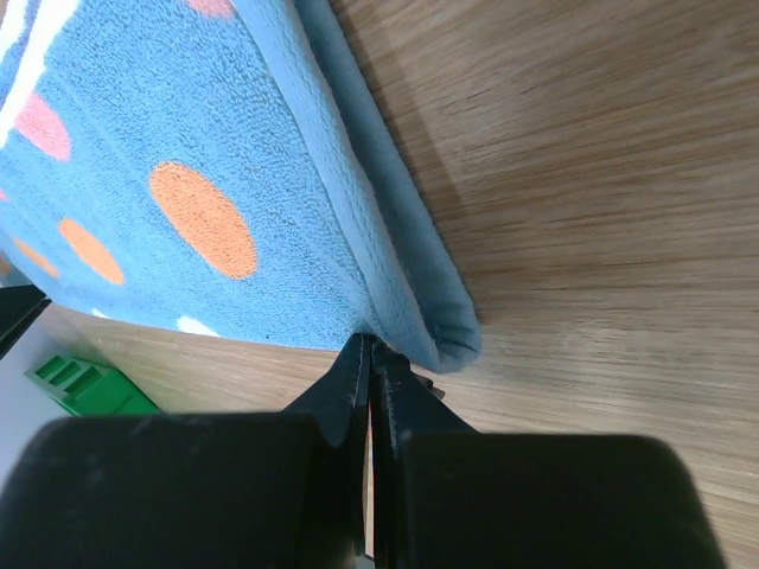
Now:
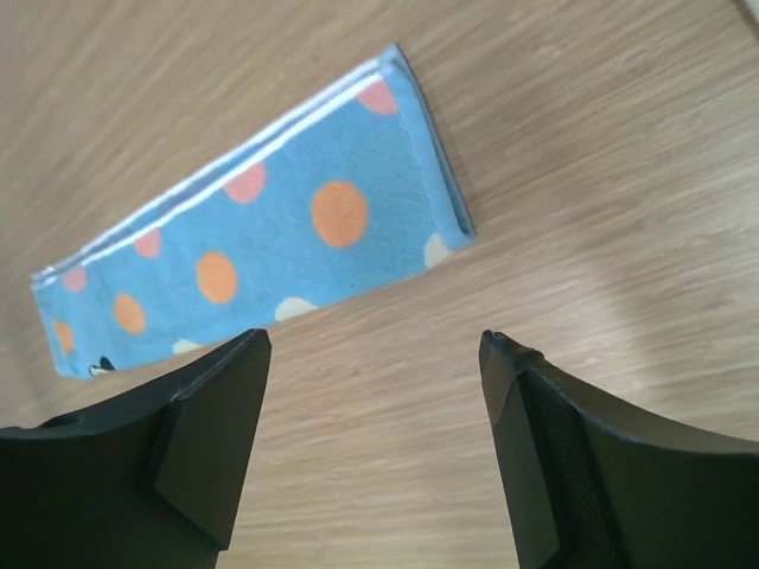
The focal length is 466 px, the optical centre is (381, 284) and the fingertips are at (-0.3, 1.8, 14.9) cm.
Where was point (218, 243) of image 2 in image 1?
[68, 210]
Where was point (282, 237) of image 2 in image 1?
[140, 230]
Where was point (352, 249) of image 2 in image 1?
[249, 286]
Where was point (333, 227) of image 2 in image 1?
[205, 240]
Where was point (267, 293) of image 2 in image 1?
[160, 297]
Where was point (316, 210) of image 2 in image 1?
[163, 204]
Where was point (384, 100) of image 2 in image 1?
out of view
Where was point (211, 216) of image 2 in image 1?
[31, 166]
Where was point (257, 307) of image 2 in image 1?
[158, 311]
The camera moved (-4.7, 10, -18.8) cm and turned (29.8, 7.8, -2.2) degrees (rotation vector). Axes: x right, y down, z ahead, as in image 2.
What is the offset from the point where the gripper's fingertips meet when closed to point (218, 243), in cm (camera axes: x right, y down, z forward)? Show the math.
Same point in image 1: (68, 210)
Lens distortion: small
Corrected for the turn = (68, 210) rotated by (-29.8, -7.8, 2.2) degrees = (-56, 451)
Shift in x = -56 - 218 = -274 px
Pixels from centre = -56 - 381 = -437 px
Depth = (focal length × move right - pixels from centre × move ahead) / shift = (466 × (-4.7) - (-437) × (-18.8)) / (-274) = (-2190.2 - 8215.6) / (-274) = -10405.8 / (-274) = 38.0 cm
Right of the camera = (x - centre x) × depth / focal length = (218 - 381) × 38.0 / 466 = -13.3 cm
Down from the camera = (y - centre y) × depth / focal length = (243 - 284) × 38.0 / 466 = -3.3 cm
From the fingertips = (right, down, depth) - fingertips = (-13.3, -3.3, 38.0) - (-0.3, 1.8, 14.9) = (-13.0, -5.1, 23.1) cm
Between the fingers? no
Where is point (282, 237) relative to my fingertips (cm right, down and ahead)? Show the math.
Same point in image 1: (140, 230)
Lens distortion: small
Corrected for the turn = (140, 230) rotated by (-29.8, -7.8, 2.2) degrees = (26, 478)
Shift in x = 26 - 282 = -256 px
Pixels from centre = 26 - 381 = -355 px
Depth = (focal length × move right - pixels from centre × move ahead) / shift = (466 × (-4.7) - (-355) × (-18.8)) / (-256) = (-2190.2 - 6674) / (-256) = -8864.2 / (-256) = 34.6 cm
Right of the camera = (x - centre x) × depth / focal length = (282 - 381) × 34.6 / 466 = -7.4 cm
Down from the camera = (y - centre y) × depth / focal length = (237 - 284) × 34.6 / 466 = -3.5 cm
From the fingertips = (right, down, depth) - fingertips = (-7.4, -3.5, 34.6) - (-0.3, 1.8, 14.9) = (-7.1, -5.3, 19.7) cm
Between the fingers? no
